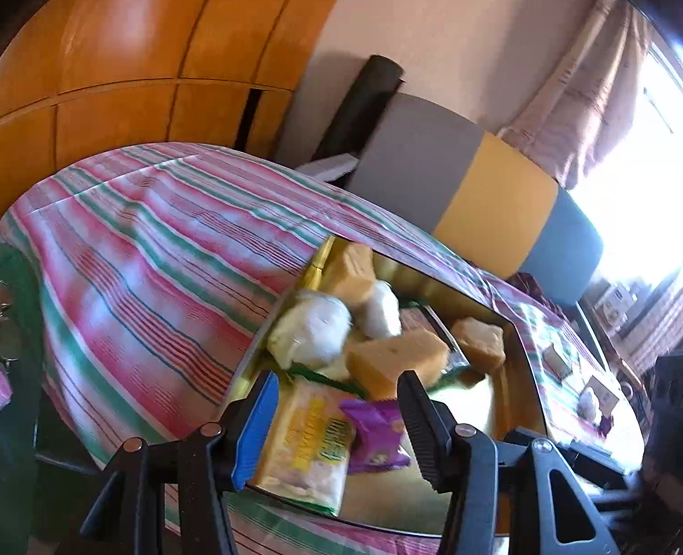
> What is the range offset of pixel [439, 194] behind pixel [154, 305]? (in cm) A rough figure will do. Answer in a sentence.
Subtracting the depth of pixel [154, 305] from that of pixel [439, 194] gives 74 centimeters.
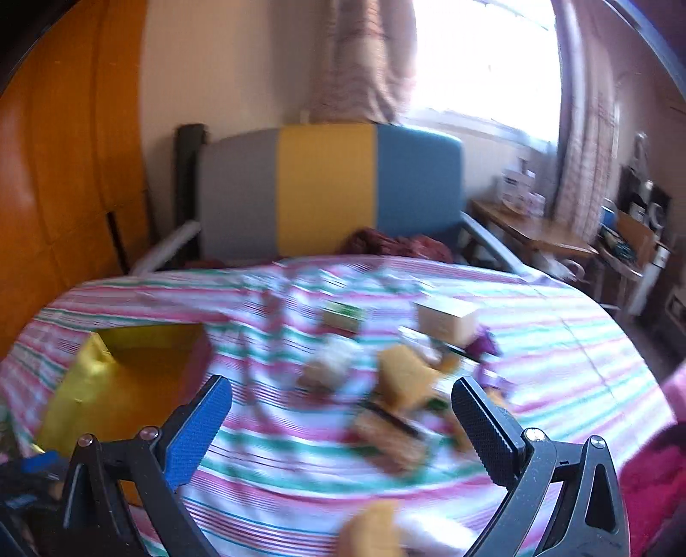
> What is the range offset of pixel [413, 211] behind pixel [283, 479]? (in cm) A rough figure will do. Answer in a sentence.
Subtracting the depth of pixel [283, 479] from that of pixel [413, 211] gives 75 centimeters.
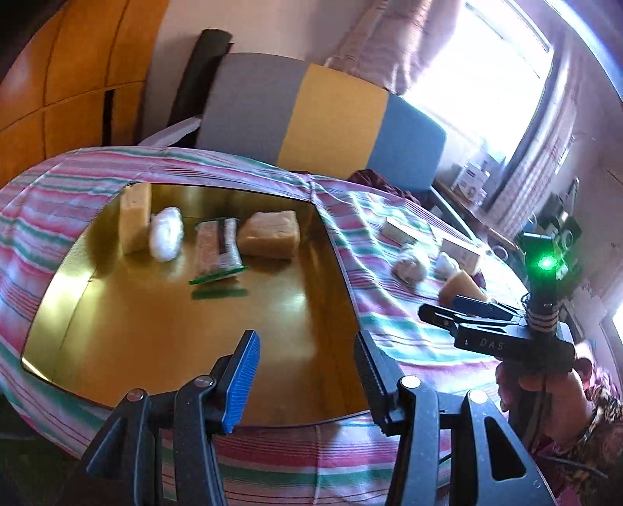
> What is the range offset of pixel [270, 266] behind pixel [351, 397]? (in cm) A rough figure will do. Answer in a sentence.
Subtracting the depth of pixel [351, 397] from that of pixel [270, 266] gives 10 centimeters.
